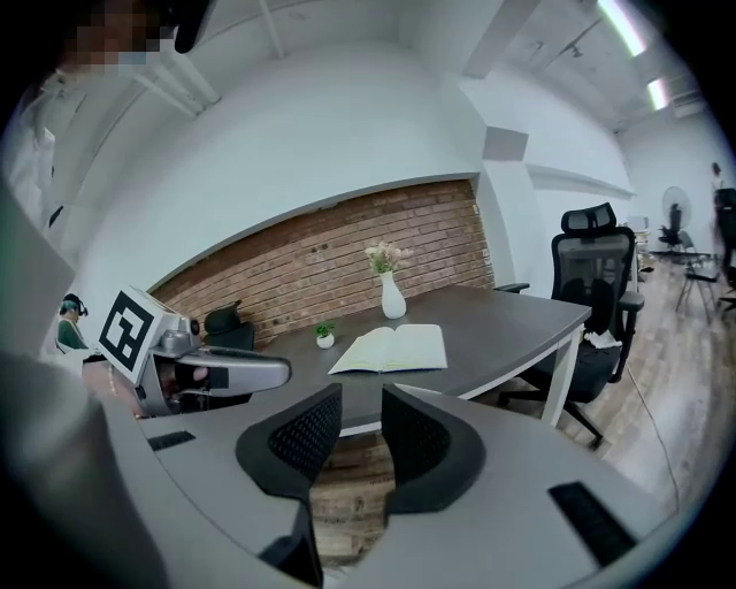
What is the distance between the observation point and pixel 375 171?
2.702 feet

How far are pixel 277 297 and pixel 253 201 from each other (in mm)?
588

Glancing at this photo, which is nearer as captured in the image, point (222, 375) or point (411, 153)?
point (222, 375)

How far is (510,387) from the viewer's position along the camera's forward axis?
0.847 metres

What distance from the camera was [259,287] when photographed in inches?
39.77

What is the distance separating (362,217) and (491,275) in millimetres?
954

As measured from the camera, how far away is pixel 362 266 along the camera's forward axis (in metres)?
1.023

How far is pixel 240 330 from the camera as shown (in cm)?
82.4

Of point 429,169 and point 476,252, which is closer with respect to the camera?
point 429,169

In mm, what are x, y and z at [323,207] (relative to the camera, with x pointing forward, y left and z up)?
(963, 246, 560)

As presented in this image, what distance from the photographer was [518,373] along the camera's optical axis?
10.58 inches

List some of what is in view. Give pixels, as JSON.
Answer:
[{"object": "black office chair", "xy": [592, 289]}]

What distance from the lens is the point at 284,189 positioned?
814 mm

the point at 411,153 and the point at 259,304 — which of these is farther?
the point at 259,304

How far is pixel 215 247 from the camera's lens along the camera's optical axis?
87.5cm

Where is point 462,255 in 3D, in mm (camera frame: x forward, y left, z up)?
(1032, -644, 291)

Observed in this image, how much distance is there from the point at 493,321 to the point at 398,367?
1.034ft

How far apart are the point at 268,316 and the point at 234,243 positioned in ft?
1.792
